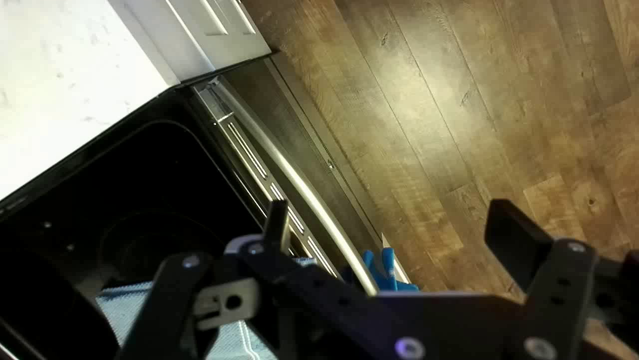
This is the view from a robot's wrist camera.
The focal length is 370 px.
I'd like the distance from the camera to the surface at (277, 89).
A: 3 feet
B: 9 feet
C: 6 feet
A: 3 feet
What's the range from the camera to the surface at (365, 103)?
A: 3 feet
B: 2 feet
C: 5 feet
C: 5 feet
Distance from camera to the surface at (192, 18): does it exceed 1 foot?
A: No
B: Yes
B: Yes
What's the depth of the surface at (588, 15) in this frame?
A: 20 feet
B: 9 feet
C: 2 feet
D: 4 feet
D: 4 feet
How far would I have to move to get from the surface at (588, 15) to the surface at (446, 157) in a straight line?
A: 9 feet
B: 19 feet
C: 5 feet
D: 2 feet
D: 2 feet
